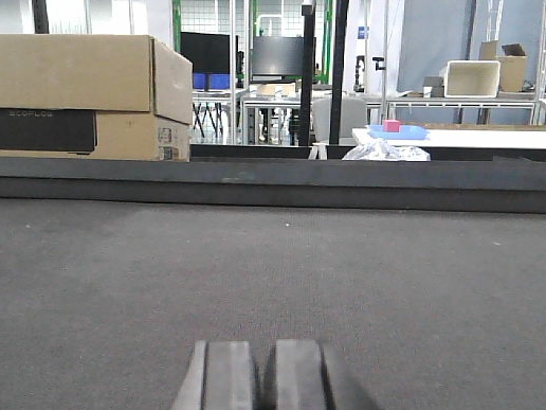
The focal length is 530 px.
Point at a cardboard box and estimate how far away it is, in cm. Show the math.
Location: (36, 95)
Edges: (55, 156), (58, 35)
Size in the image = sqrt((58 - 55)**2 + (156 - 35)**2) = 121 px
Physical size ~ 20.7 cm
Distance from the camera = focal length * physical size / size in the image = 530 * 20.7 / 121 = 90.7 cm
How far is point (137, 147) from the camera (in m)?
0.95
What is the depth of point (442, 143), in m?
1.98
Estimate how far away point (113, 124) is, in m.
0.94
